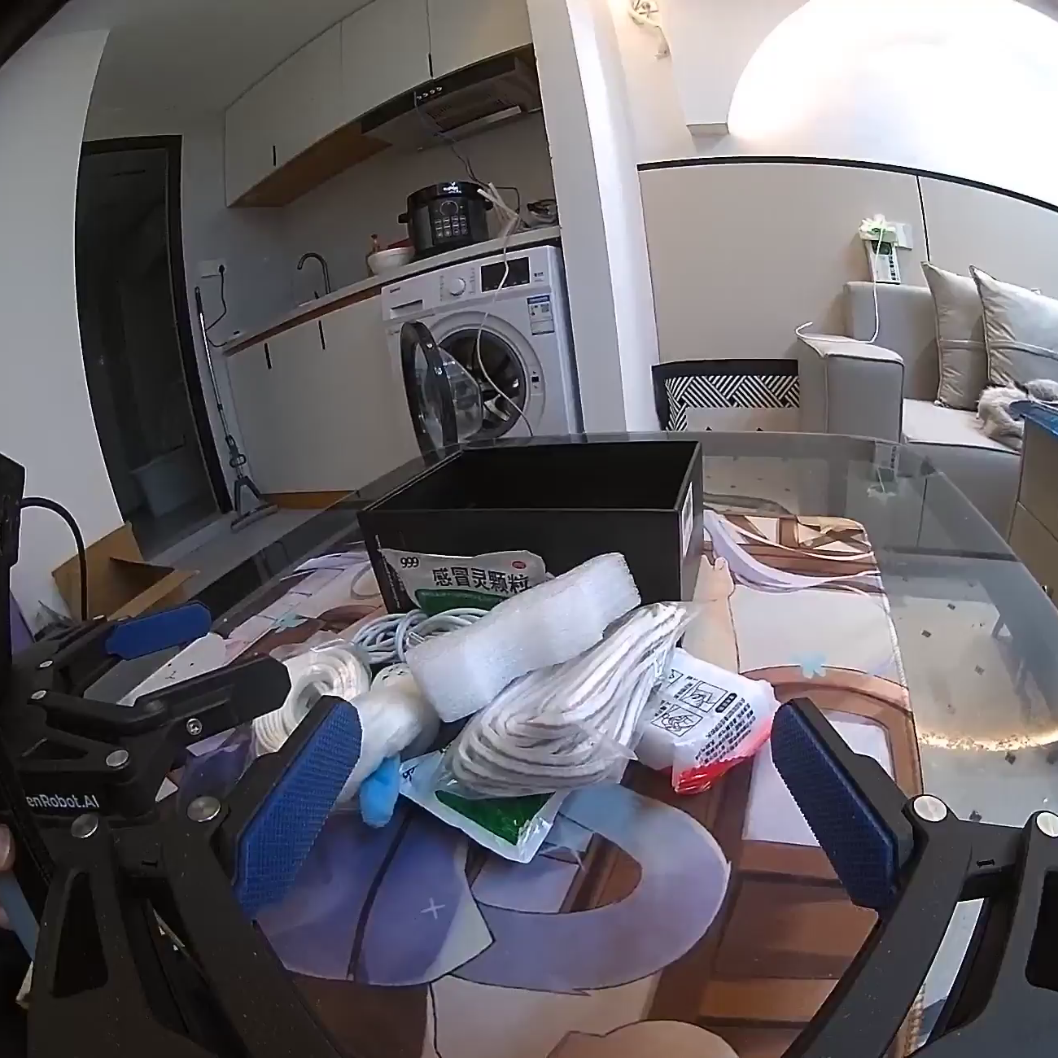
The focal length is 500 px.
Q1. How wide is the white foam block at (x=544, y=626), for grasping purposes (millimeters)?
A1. 27 mm

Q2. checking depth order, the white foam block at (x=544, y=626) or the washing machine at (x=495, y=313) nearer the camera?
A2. the white foam block

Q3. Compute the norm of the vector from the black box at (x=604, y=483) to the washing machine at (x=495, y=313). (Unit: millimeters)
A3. 1171 mm

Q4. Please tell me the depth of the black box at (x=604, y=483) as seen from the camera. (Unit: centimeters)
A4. 32.7 cm

